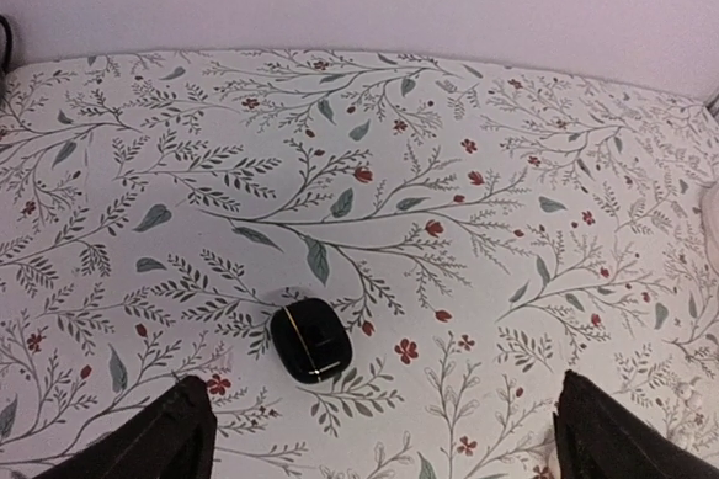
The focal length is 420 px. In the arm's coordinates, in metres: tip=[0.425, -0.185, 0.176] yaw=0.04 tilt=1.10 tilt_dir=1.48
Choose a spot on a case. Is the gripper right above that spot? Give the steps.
Case: pixel (312, 341)
Going straight down, the gripper lands at: (318, 436)
Gap right in the image ≈ -0.009 m
Gap up in the image ≈ 0.056 m
Image right, in the arm's axes = (cos(yaw), sin(yaw)) = (cos(0.04), sin(0.04)) = (0.999, 0.040)
Image up, in the arm's axes = (-sin(yaw), cos(yaw)) = (-0.040, 0.999)
Move = gap right × image right + gap up × image up = -0.009 × (0.999, 0.040) + 0.056 × (-0.040, 0.999) = (-0.011, 0.056) m
Target = tip + move = (0.425, -0.185) + (-0.011, 0.056) = (0.414, -0.129) m
Distance to move = √((-0.011)² + 0.056²) = 0.057 m
Lined up (within 0.02 m)? 0.057 ≥ 0.02, so no
